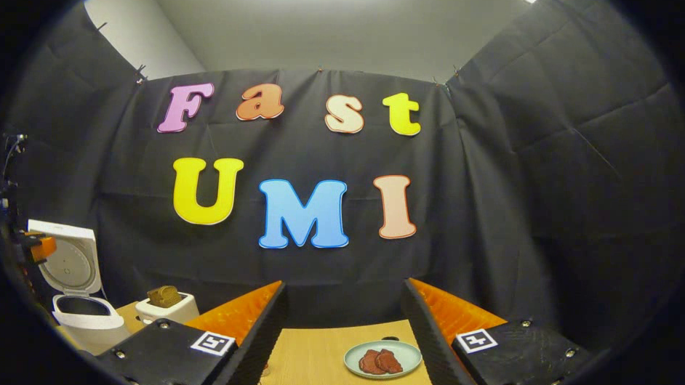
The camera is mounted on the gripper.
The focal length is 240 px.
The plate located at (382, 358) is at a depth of 444 millimetres.
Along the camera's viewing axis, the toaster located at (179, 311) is 449 millimetres out.
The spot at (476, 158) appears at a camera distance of 903 millimetres.
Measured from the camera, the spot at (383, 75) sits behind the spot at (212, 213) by 346 millimetres.
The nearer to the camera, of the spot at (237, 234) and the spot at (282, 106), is the spot at (237, 234).
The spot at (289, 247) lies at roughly 855 millimetres from the camera.
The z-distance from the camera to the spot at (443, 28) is 1660 millimetres.
